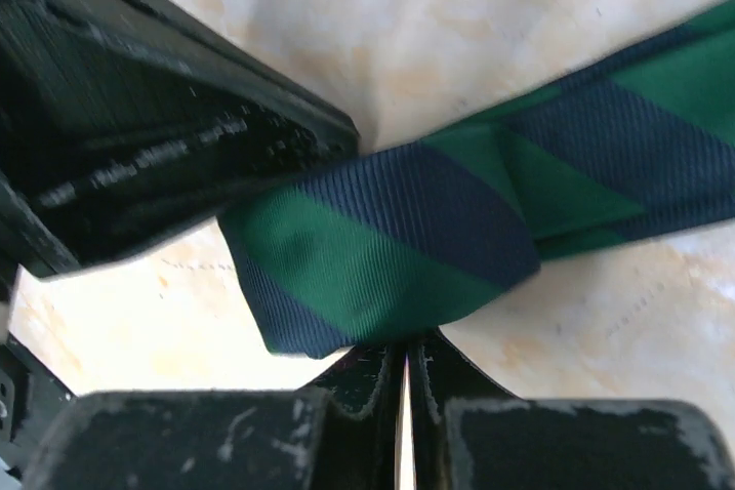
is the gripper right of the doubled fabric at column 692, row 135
No

